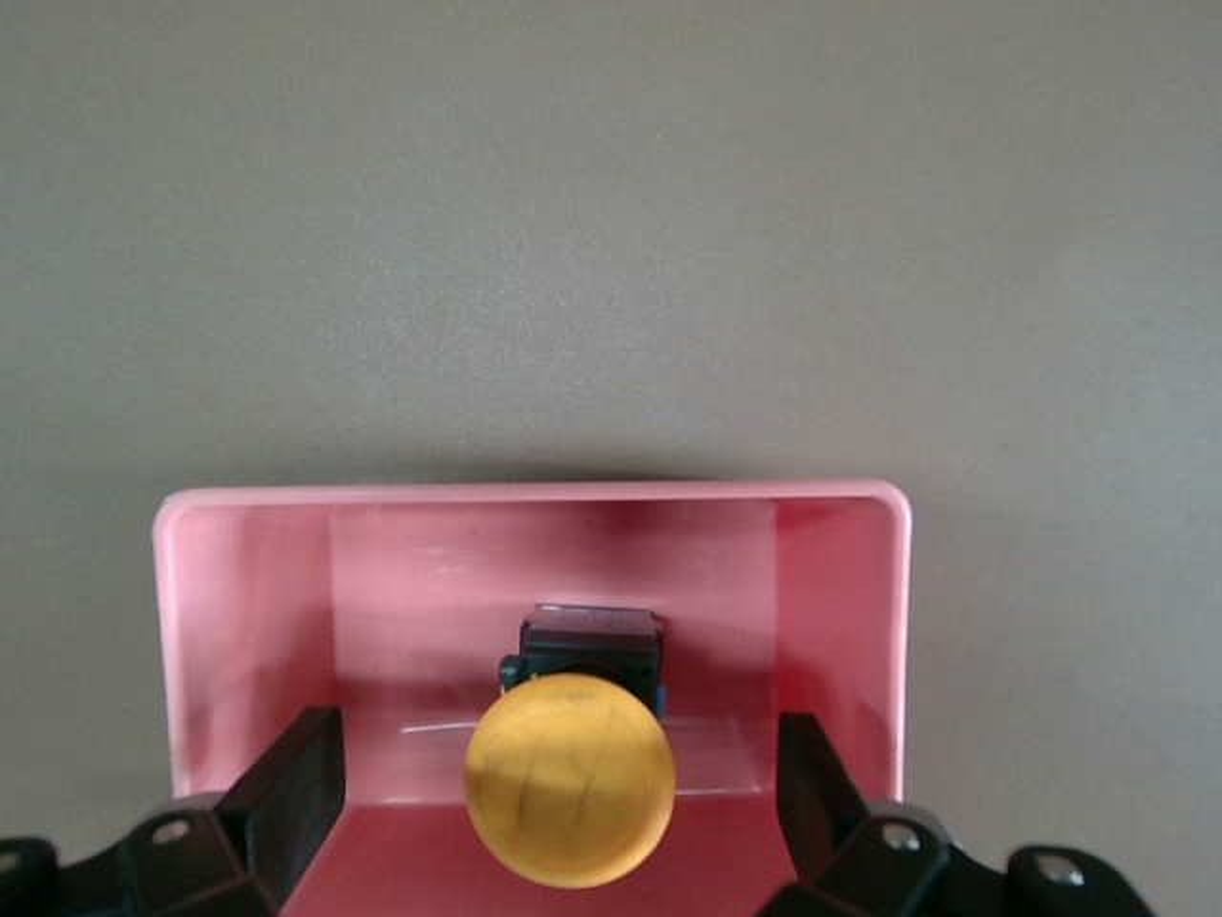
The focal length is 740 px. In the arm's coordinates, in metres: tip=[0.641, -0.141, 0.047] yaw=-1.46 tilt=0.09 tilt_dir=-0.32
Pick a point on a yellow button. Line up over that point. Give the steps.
Yellow button: pixel (569, 765)
Spot straight below the gripper: (567, 730)
Error right in the image ≈ 0.001 m
Error up in the image ≈ 0.007 m (measured in the arm's xy plane; from this camera angle, the point appears below the landing spot)
Image right, in the arm's axes = (cos(yaw), sin(yaw)) = (cos(-1.46), sin(-1.46)) = (0.111, -0.994)
Image up, in the arm's axes = (-sin(yaw), cos(yaw)) = (0.994, 0.111)
Move = error right · image right + error up · image up = 0.001 · (0.111, -0.994) + 0.007 · (0.994, 0.111) = (0.007, 0.000) m
New position = tip + move = (0.641, -0.141) + (0.007, 0.000) = (0.648, -0.141) m
Length of the move = √(0.007² + 0.000²) = 0.007 m
Lined up before the move (within 0.02 m)? 0.007 < 0.02, so yes
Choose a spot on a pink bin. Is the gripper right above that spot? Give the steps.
Pink bin: pixel (367, 600)
Spot straight below the gripper: (567, 730)
Error right in the image ≈ -0.057 m
Error up in the image ≈ 0.018 m
Image right, in the arm's axes = (cos(yaw), sin(yaw)) = (cos(-1.46), sin(-1.46)) = (0.111, -0.994)
Image up, in the arm's axes = (-sin(yaw), cos(yaw)) = (0.994, 0.111)
Move = error right · image right + error up · image up = -0.057 · (0.111, -0.994) + 0.018 · (0.994, 0.111) = (0.012, 0.059) m
New position = tip + move = (0.641, -0.141) + (0.012, 0.059) = (0.653, -0.082) m
Length of the move = √(0.012² + 0.059²) = 0.060 m
Lined up (within 0.02 m)? 0.060 ≥ 0.02, so no
